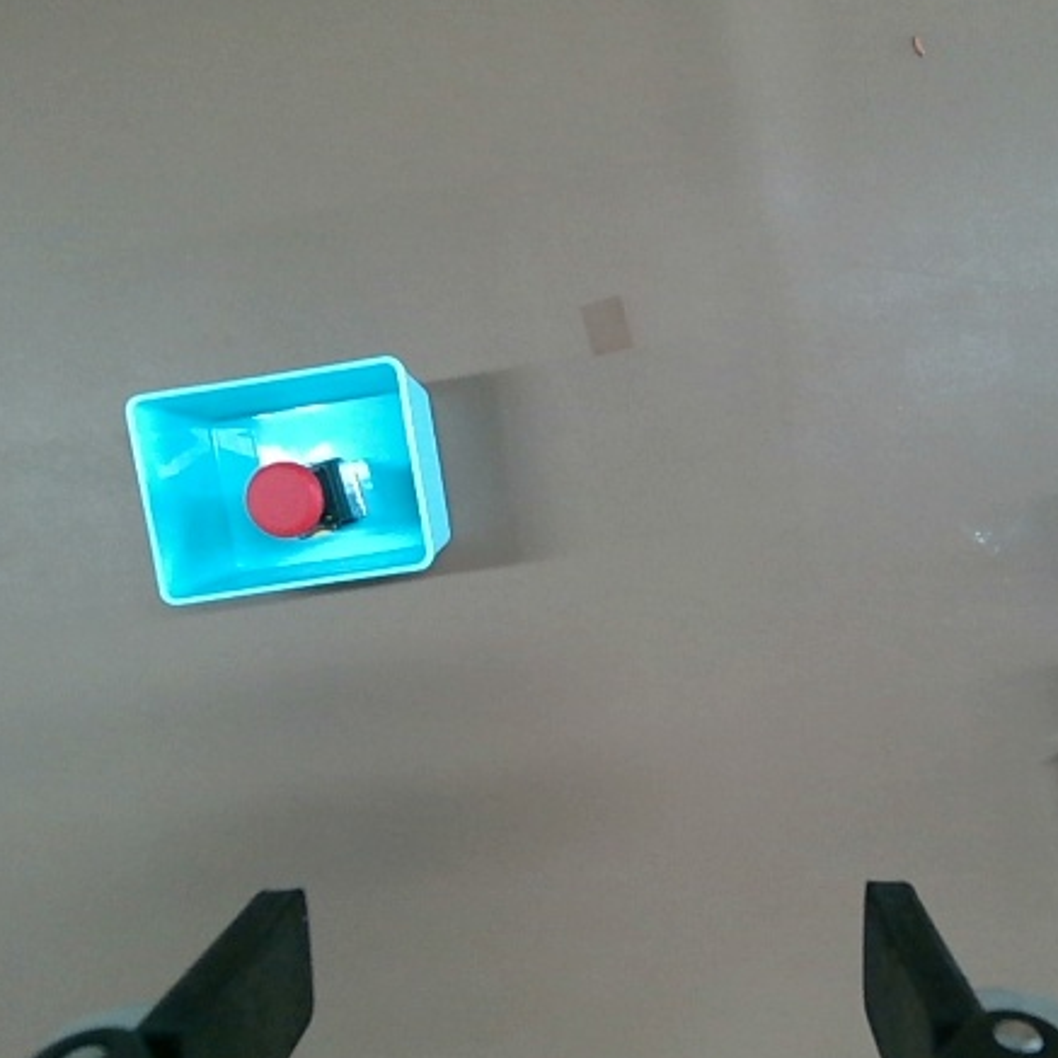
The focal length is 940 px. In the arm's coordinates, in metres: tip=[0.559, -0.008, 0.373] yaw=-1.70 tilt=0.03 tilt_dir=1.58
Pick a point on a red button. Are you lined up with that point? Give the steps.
Red button: at (286, 504)
Where the gripper would land: (657, 599)
Offset right in the image ≈ -0.181 m
Offset up in the image ≈ 0.060 m
Image right, in the arm's axes = (cos(yaw), sin(yaw)) = (cos(-1.70), sin(-1.70)) = (-0.129, -0.992)
Image up, in the arm's axes = (-sin(yaw), cos(yaw)) = (0.992, -0.129)
Move = offset right * image right + offset up * image up = -0.181 * (-0.129, -0.992) + 0.060 * (0.992, -0.129) = (0.083, 0.172) m
Target = tip + move = (0.559, -0.008) + (0.083, 0.172) = (0.642, 0.164) m
Distance to move = sqrt(0.083^2 + 0.172^2) = 0.191 m
Lined up (within 0.02 m)? 0.191 >= 0.02, so no
